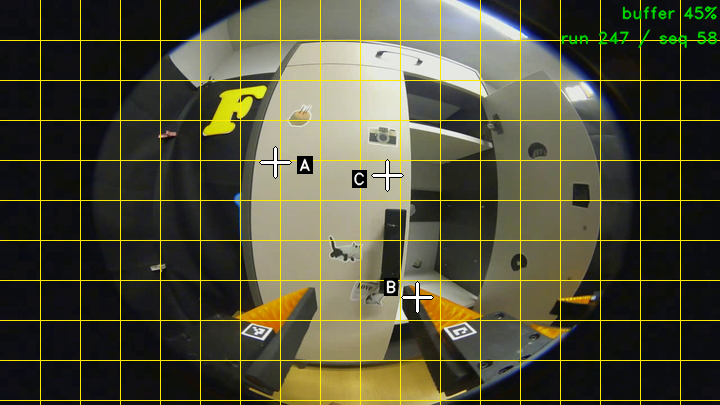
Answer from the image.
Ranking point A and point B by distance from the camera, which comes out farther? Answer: point A
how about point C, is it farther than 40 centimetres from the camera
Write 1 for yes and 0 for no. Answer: 0
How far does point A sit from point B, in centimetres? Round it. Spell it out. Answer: twenty-seven centimetres
